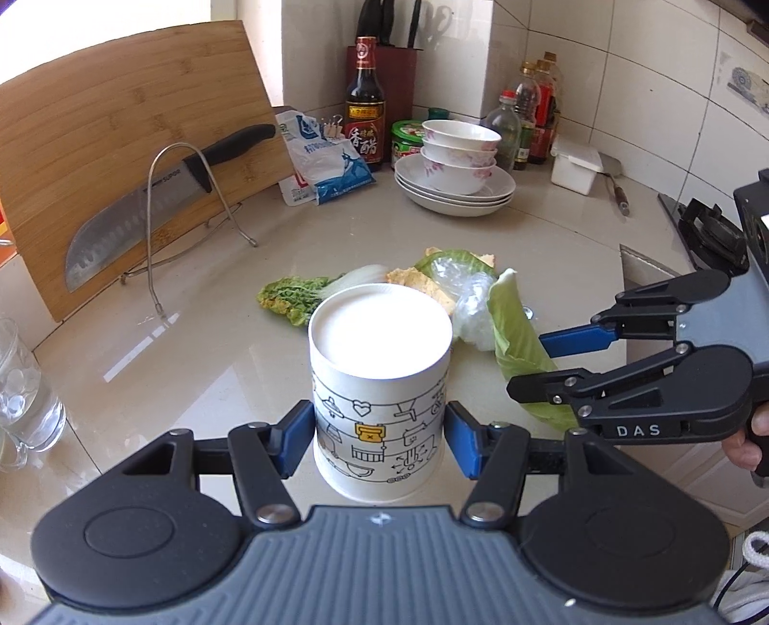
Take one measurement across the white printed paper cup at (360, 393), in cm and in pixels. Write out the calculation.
Real size: about 4.8 cm
Opposite edges: (313, 393), (445, 393)
Size in the image = 445 - 313 = 132 px
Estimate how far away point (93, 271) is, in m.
0.249
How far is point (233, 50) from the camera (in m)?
0.329
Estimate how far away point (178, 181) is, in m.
0.307
